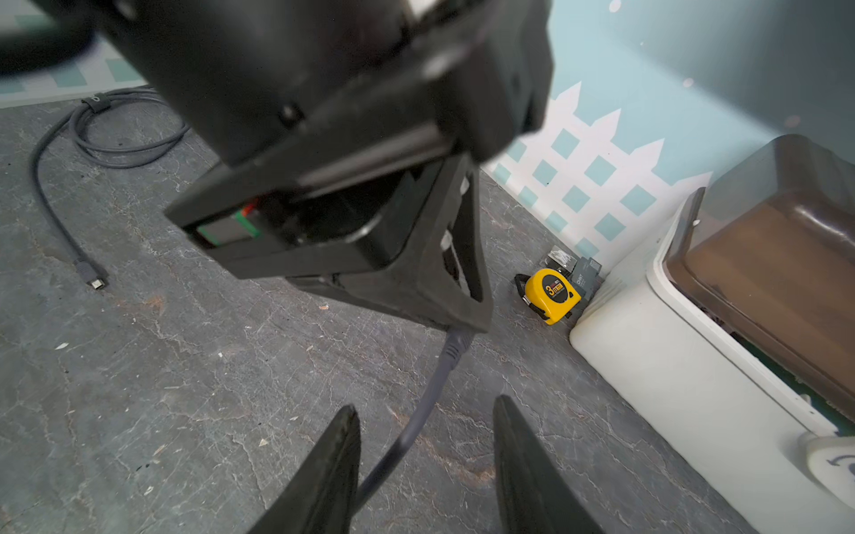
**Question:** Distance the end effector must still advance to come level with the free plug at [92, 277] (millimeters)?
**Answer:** 153 mm

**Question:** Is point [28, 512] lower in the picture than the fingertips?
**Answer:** Yes

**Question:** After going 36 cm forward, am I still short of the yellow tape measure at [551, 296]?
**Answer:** No

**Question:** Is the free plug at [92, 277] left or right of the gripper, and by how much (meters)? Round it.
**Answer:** Left 0.28 m

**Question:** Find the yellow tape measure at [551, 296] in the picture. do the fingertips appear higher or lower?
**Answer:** Lower

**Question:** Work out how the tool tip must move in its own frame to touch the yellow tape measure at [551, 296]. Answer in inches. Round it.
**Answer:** Right 6 in; down 4 in; forward 9 in

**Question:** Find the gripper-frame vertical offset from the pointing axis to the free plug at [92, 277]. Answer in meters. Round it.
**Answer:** Down 0.04 m

